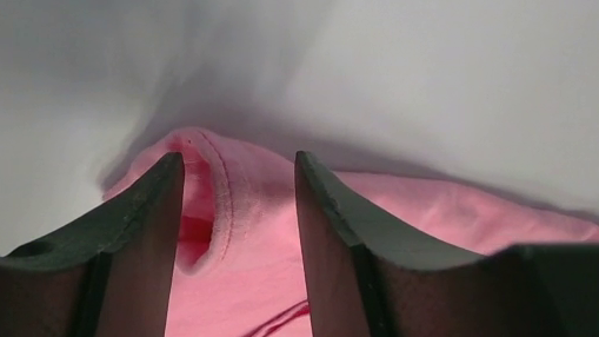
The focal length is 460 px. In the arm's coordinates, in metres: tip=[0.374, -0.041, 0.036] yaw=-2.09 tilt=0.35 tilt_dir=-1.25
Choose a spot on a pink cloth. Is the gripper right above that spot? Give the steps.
Pink cloth: at (237, 326)
Where the gripper would land: (225, 128)
Offset right in the image ≈ 0.003 m
Offset up in the image ≈ -0.139 m
Image right, in the arm's axes = (cos(yaw), sin(yaw)) = (cos(-2.09), sin(-2.09)) = (-0.496, -0.868)
Image up, in the arm's axes = (-sin(yaw), cos(yaw)) = (0.868, -0.496)
Move = offset right * image right + offset up * image up = 0.003 * (-0.496, -0.868) + (-0.139) * (0.868, -0.496) = (-0.122, 0.066) m
New position = tip + move = (0.374, -0.041) + (-0.122, 0.066) = (0.252, 0.025) m
Length of the move = sqrt((-0.122)^2 + 0.066^2) = 0.139 m
Lined up (within 0.02 m)? 0.139 >= 0.02, so no
